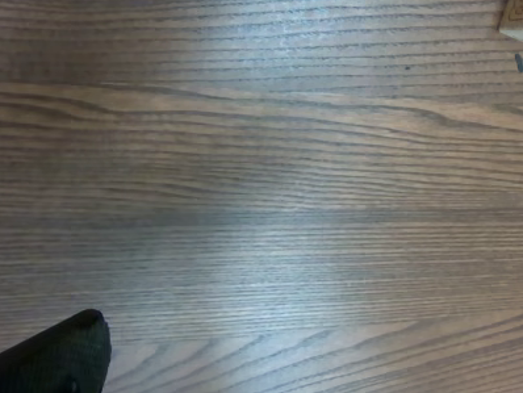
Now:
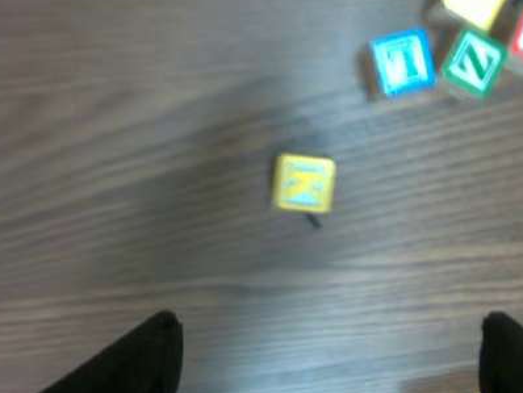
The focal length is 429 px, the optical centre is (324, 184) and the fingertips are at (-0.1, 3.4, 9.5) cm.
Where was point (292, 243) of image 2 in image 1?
[495, 81]
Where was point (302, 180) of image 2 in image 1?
out of view
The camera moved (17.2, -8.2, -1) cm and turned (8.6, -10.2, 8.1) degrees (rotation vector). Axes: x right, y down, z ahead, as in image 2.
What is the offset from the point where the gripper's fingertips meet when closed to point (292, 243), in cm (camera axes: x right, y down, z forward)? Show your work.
Match in image 1: (495, 81)
Lens distortion: small
Corrected for the turn = (495, 81) rotated by (-8.6, 10.2, -8.1) degrees = (571, 111)
Shift in x = 571 - 292 = 279 px
Pixels from centre = 571 - 324 = 247 px
Depth = (focal length * move right - pixels from centre * move ahead) / shift = (429 * 17.2 - 247 * (-1)) / 279 = (7378.8 - (-247)) / 279 = 7625.8 / 279 = 27.3 cm
Right of the camera = (x - centre x) * depth / focal length = (292 - 324) * 27.3 / 429 = -2.0 cm
Down from the camera = (y - centre y) * depth / focal length = (243 - 184) * 27.3 / 429 = 3.8 cm
Offset = (right, down, depth) - fingertips = (-2.0, 3.8, 27.3) - (-0.1, 3.4, 9.5) = (-1.9, 0.4, 17.8) cm
Would the fingertips close on that exact spot? no
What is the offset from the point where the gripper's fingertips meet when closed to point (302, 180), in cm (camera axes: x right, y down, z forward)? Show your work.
Match in image 1: out of view, so can't triangulate
Estimated depth: about 23.4 cm
Right of the camera = (x - centre x) * depth / focal length = (302 - 324) * 23.4 / 429 = -1.2 cm
Down from the camera = (y - centre y) * depth / focal length = (180 - 184) * 23.4 / 429 = -0.2 cm
Offset = (right, down, depth) - fingertips = (-1.2, -0.2, 23.4) - (-0.1, 3.4, 9.5) = (-1.1, -3.6, 13.9) cm
Would the fingertips close on that exact spot? no
